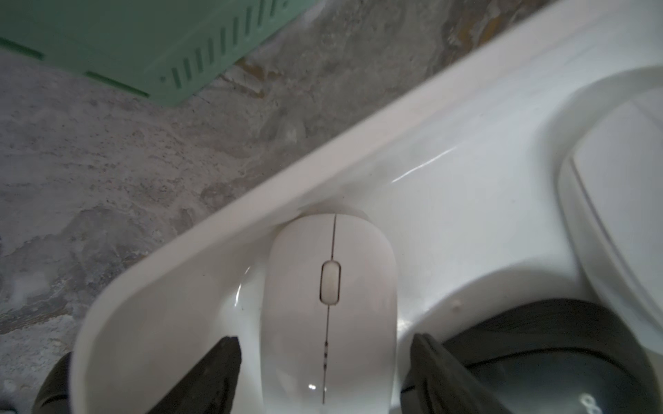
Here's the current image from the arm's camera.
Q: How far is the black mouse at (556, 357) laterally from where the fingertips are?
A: right by 8.4cm
